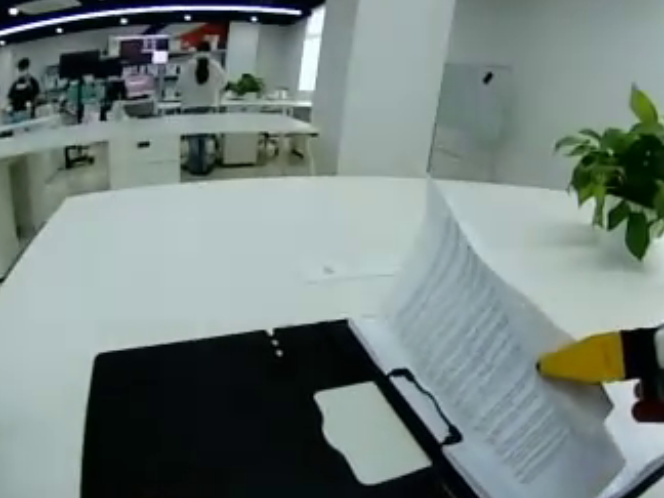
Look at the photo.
Prompt: i need the depth for the folder at pixel (232, 466)
Options: 1.3 ft | 0.9 ft
Response: 0.9 ft

Prompt: i need the depth for the potted plant at pixel (640, 177)
Options: 12.8 ft | 4.2 ft | 7.3 ft | 2.4 ft
Response: 2.4 ft

Prompt: i need the depth for pixel (521, 5)
Options: 4.6 ft | 19.8 ft | 9.5 ft | 2.2 ft
Response: 9.5 ft

Prompt: i need the depth for pixel (406, 134)
Options: 10.1 ft | 6.0 ft
Response: 10.1 ft

Prompt: i need the depth for pixel (72, 232)
Options: 2.3 ft | 1.3 ft
Response: 2.3 ft

Prompt: i need the depth for pixel (410, 48)
Options: 9.2 ft | 5.5 ft
Response: 9.2 ft

Prompt: I'd like to know how much farther pixel (289, 74) is than pixel (382, 50) from where the camera is.
Options: 34.4 ft | 23.0 ft | 10.3 ft | 15.4 ft
Response: 15.4 ft

Prompt: How far is pixel (289, 74) located from the folder at pixel (232, 466)?
Options: 26.0 ft | 8.9 ft | 15.2 ft | 44.5 ft
Response: 26.0 ft

